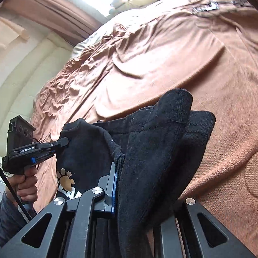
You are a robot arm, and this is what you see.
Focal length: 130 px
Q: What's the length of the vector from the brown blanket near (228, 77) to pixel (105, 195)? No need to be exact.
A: 0.20 meters
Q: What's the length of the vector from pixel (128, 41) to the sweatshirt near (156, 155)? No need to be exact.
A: 0.46 meters
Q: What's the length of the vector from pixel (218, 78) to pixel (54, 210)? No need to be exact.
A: 0.22 meters
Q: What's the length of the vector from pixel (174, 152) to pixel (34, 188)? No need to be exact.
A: 0.26 meters
